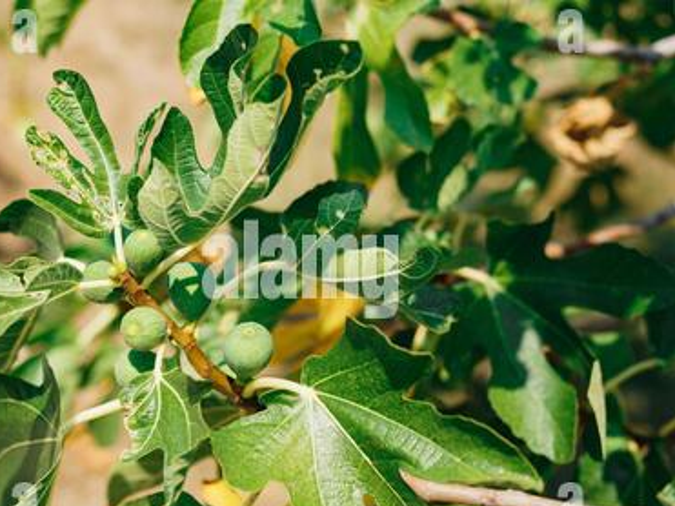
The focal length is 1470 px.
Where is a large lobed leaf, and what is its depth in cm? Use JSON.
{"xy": [242, 142], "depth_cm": 67.4}
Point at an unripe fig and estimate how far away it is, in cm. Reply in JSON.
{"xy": [248, 350], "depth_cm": 70.6}
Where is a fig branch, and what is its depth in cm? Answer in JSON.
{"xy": [184, 343], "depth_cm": 72.0}
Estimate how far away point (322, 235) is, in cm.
73.7
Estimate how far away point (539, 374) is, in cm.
85.4
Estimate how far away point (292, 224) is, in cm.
78.4
